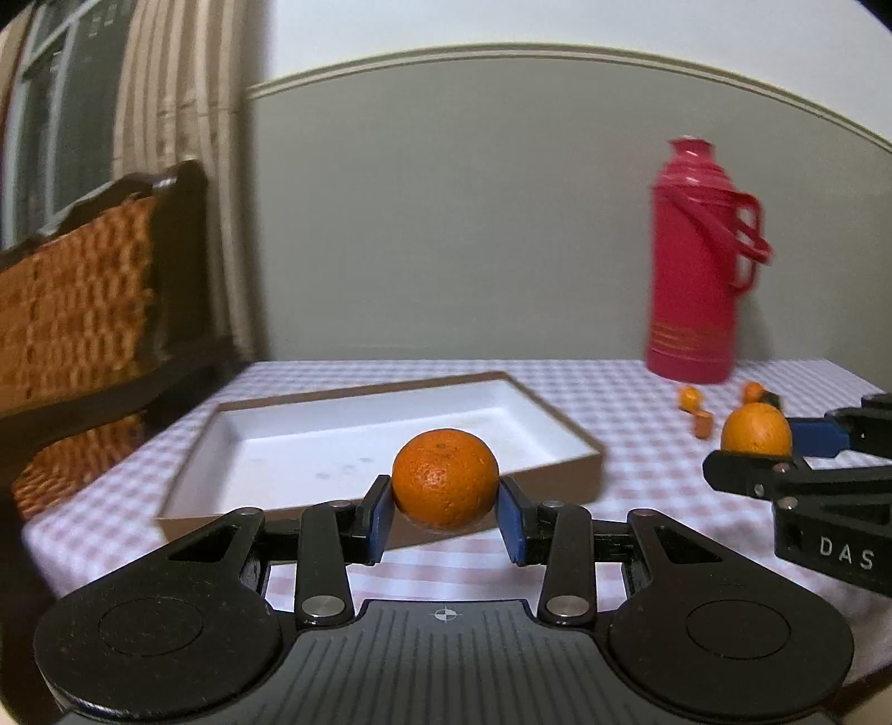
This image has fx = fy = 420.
Two boxes are each made to snugly fit one item, the red flask or the orange @ 444,479. Which box is made for the orange @ 444,479, the bigger box or the smaller box?
A) the smaller box
B) the bigger box
A)
Suppose something hits the red flask on the side next to the orange @ 444,479. Does the red flask move left or right in the image?
A) right
B) left
A)
If the image were mirrored left-to-right, which side would the orange @ 444,479 be on relative to the red flask, left or right?
A) right
B) left
A)
In a nearest-first ordering of the red flask and the orange @ 444,479 by distance from the camera, would placing the orange @ 444,479 second be correct or wrong?
A) wrong
B) correct
A)
To get the red flask sharp after focusing on the orange @ 444,479, would the focus have to move farther out?
A) no
B) yes
B)
If you rescaled a life-size picture of the red flask to the real size of the orange @ 444,479, would it get smaller?
A) no
B) yes
B)
